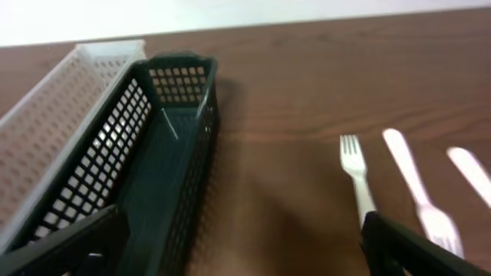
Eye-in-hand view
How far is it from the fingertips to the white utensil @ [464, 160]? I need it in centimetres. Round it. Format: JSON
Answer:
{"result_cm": 32}
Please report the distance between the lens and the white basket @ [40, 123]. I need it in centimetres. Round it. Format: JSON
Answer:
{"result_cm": 33}
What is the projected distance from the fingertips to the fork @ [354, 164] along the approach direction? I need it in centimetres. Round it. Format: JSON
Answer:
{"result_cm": 19}
